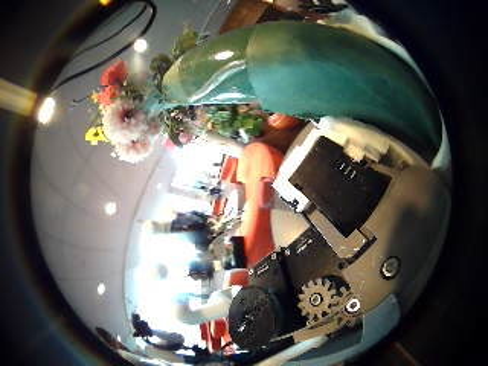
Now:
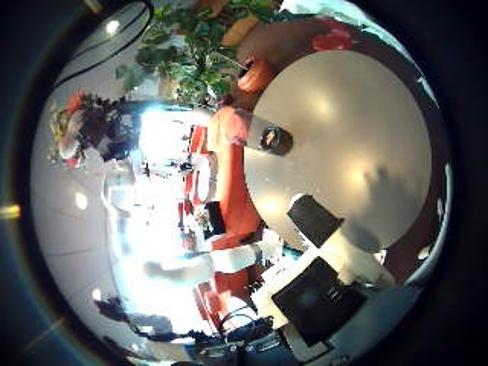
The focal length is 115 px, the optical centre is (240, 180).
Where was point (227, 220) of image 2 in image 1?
[250, 256]
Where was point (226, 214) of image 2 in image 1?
[249, 250]
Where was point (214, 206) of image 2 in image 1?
[238, 241]
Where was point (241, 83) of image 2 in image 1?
[271, 119]
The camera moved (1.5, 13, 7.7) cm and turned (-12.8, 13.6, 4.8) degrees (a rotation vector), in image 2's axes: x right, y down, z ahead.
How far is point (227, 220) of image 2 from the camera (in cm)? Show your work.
Match in image 1: (250, 256)
Lens distortion: too large to triangulate
Depth by eye ≈ 116.9 cm
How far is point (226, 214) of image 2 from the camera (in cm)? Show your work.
Match in image 1: (249, 250)
Lens distortion: too large to triangulate
Depth by eye ≈ 115.1 cm
